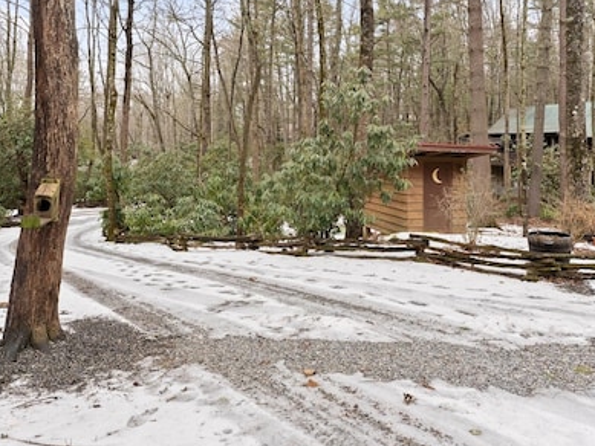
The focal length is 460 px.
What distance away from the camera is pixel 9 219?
16355 millimetres

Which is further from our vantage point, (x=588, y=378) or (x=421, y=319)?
(x=421, y=319)

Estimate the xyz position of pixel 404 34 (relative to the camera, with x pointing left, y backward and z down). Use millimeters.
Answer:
(-5605, -23013, -9847)

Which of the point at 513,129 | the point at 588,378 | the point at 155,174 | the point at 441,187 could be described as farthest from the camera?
the point at 513,129

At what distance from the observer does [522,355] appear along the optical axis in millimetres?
3314

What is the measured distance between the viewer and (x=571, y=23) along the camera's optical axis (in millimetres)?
7813

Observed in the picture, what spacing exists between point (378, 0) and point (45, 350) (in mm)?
23132

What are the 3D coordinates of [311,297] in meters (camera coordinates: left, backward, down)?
(-0.17, -5.12, 0.81)

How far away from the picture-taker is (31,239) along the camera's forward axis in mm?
3608

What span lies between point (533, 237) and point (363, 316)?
318 centimetres

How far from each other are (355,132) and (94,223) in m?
11.6

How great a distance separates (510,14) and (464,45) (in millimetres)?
2888

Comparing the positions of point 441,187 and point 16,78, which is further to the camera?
point 16,78

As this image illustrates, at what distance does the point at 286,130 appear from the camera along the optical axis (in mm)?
29620

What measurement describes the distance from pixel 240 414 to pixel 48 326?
80.5 inches

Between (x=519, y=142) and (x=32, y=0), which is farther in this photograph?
(x=519, y=142)

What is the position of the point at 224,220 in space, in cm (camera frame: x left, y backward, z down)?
(185, -1192, -8)

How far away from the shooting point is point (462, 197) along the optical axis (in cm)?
924

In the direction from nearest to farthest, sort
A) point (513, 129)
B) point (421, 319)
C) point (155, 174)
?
point (421, 319)
point (155, 174)
point (513, 129)

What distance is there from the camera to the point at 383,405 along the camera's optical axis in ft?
8.73

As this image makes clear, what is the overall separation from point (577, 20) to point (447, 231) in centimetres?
515

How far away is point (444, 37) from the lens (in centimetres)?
2461

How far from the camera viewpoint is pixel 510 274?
19.2 ft
